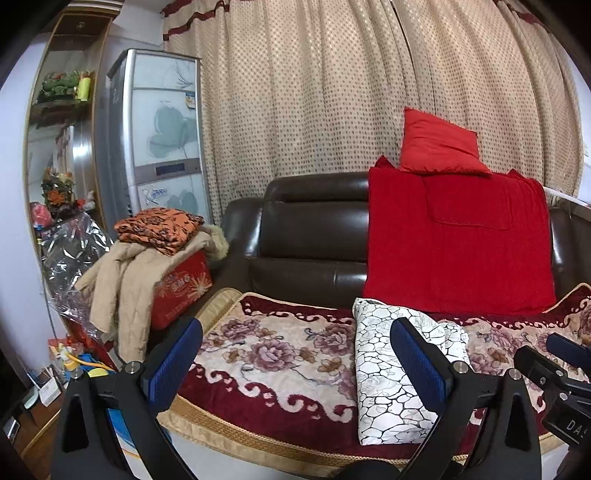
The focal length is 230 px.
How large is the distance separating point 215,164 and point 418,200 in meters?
1.073

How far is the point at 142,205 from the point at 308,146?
2.782 feet

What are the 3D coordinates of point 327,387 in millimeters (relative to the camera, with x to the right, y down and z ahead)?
(73, 298, 441)

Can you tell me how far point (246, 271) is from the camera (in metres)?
0.955

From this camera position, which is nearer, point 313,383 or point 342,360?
point 313,383

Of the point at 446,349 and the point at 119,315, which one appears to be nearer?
the point at 446,349

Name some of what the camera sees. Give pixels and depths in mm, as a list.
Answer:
- tall cabinet (159, 140): 868 mm
- red cushion (440, 144): 743 mm
- red blanket (458, 240): 664 mm
- dark leather sofa (314, 236): 883 mm
- red box (181, 288): 670 mm
- orange patterned cloth (159, 229): 592 mm

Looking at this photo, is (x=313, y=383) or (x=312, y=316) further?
(x=312, y=316)

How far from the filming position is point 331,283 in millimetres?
787

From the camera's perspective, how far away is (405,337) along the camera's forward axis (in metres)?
0.092

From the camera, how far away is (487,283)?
58.6 cm

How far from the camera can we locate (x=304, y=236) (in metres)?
0.901

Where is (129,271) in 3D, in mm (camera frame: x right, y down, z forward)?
(-463, 50, 514)

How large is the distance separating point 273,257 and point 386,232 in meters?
0.466

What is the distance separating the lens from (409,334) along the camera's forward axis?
0.091 m

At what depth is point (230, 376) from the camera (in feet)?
1.605

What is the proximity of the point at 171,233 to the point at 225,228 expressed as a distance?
54.0cm

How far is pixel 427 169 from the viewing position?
0.739 meters
